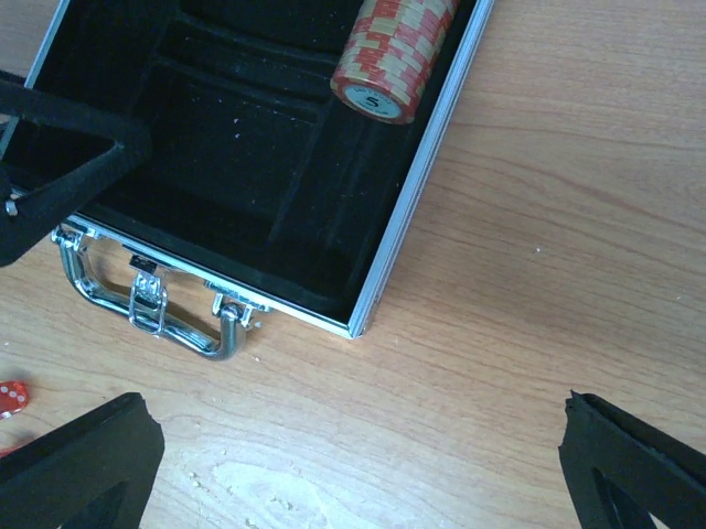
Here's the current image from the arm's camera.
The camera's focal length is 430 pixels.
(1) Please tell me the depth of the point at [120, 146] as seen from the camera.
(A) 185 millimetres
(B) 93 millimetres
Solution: A
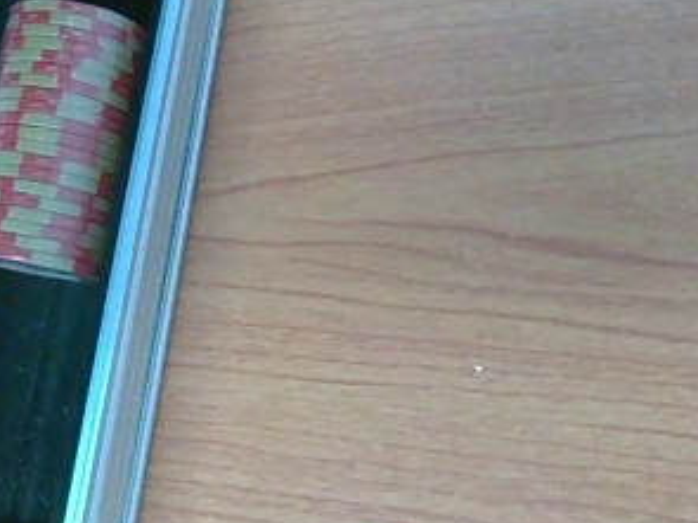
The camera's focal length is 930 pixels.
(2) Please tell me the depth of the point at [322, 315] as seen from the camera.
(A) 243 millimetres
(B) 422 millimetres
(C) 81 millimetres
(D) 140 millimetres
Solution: A
